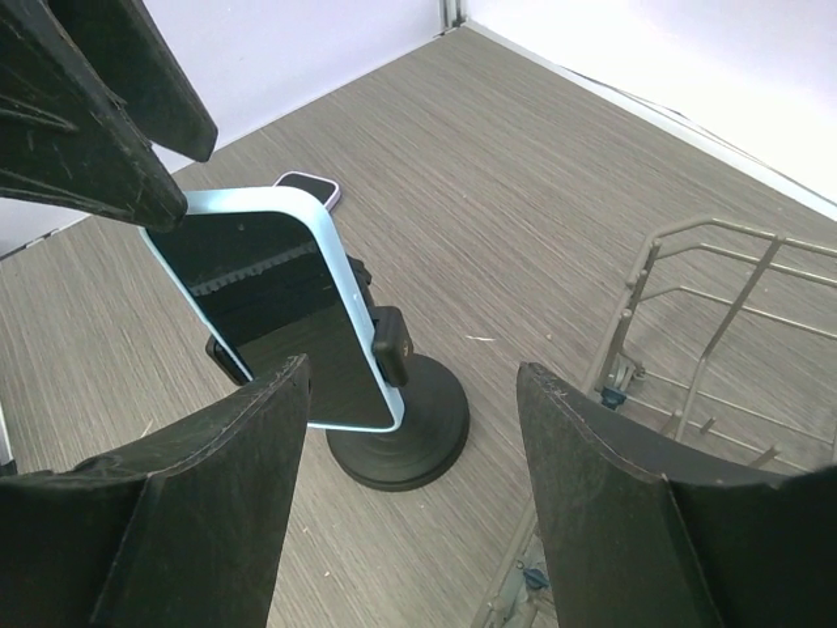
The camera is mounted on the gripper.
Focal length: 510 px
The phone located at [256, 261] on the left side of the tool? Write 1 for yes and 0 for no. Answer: 1
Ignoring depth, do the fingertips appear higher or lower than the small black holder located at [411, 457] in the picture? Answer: higher
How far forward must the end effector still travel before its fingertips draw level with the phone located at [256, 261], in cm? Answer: 5.3 centimetres
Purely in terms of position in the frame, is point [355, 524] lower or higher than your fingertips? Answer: lower
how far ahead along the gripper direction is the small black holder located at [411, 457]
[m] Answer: 0.075 metres
